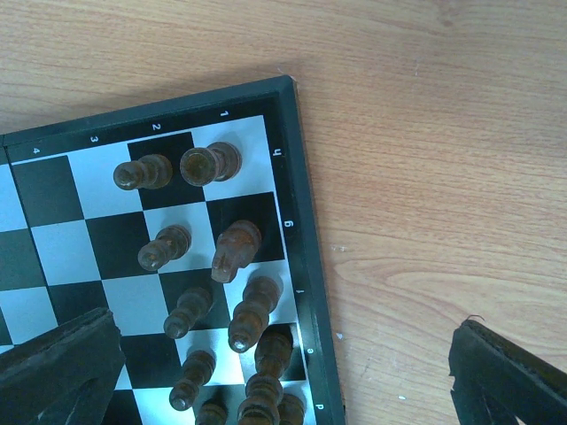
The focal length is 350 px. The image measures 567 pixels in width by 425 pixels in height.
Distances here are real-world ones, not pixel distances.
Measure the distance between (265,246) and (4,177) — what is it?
0.13 m

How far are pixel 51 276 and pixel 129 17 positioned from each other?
0.13m

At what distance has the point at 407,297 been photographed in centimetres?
17.0

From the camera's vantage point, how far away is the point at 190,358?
169 millimetres

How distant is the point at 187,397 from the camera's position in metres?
0.15

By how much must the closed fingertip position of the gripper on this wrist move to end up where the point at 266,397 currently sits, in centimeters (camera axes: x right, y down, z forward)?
(-0.8, 3.5, 3.2)

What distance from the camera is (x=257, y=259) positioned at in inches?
6.25

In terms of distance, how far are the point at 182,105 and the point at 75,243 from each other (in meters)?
0.09

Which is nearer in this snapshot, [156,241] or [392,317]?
[156,241]

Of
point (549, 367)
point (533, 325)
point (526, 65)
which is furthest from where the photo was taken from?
point (533, 325)

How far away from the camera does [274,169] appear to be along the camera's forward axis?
150 millimetres

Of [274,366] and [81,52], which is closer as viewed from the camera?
[274,366]

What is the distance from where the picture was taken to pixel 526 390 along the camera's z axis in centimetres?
6.0

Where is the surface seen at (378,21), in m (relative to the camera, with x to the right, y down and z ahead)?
(0.040, -0.081, 0.146)

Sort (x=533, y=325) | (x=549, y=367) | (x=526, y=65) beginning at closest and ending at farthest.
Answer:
1. (x=549, y=367)
2. (x=526, y=65)
3. (x=533, y=325)

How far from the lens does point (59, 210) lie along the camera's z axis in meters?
0.17

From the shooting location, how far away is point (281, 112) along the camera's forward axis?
0.14m

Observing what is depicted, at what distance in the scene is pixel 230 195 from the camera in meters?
0.15

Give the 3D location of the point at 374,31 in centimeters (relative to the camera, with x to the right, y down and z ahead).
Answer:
(3.9, -7.7, 14.7)

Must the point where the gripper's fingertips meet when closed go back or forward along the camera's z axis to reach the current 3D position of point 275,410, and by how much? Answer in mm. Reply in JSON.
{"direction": "forward", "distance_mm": 30}

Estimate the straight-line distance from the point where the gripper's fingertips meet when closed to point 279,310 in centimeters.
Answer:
6.8

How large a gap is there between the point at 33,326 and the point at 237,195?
0.14 m

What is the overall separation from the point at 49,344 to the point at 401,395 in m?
0.17

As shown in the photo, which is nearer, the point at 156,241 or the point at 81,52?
the point at 156,241

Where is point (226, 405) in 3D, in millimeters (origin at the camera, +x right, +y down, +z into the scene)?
(-30, 100, 177)

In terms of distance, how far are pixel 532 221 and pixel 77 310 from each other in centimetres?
22.5

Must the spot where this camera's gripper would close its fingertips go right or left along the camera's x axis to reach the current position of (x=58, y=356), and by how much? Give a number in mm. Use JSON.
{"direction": "left", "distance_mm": 49}
